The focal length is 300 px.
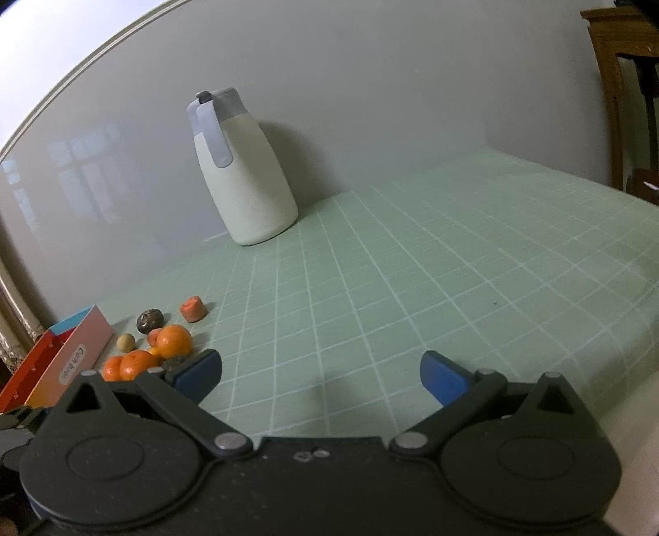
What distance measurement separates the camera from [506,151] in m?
0.570

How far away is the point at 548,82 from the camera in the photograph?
1.584 feet

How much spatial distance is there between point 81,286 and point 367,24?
93.9 centimetres

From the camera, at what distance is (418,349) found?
196 millimetres

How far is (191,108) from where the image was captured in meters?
0.404

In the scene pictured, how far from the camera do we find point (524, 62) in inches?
18.31

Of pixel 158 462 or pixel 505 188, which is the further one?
pixel 505 188

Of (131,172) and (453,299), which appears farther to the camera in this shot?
(131,172)

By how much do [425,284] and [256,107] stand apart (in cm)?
47.6

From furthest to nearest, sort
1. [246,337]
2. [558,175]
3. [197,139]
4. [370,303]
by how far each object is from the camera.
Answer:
1. [197,139]
2. [558,175]
3. [246,337]
4. [370,303]

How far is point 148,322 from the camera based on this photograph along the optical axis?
36.2 cm

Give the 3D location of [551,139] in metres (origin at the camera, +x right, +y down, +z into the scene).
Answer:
(0.586, -0.360, 0.554)

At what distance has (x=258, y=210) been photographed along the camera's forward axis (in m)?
0.479

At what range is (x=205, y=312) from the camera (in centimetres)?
35.8

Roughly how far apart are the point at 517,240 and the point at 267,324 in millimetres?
260

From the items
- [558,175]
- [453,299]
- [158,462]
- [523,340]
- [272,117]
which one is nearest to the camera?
[158,462]

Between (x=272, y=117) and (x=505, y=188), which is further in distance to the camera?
(x=272, y=117)

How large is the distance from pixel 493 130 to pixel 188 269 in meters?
0.712

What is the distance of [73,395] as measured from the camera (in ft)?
0.207

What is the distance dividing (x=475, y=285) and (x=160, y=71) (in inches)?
26.17

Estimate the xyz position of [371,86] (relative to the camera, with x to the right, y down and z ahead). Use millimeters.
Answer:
(97, -381, 506)

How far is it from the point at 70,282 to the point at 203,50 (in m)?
0.688

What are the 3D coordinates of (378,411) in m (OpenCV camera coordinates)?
(0.033, 0.075, 0.165)
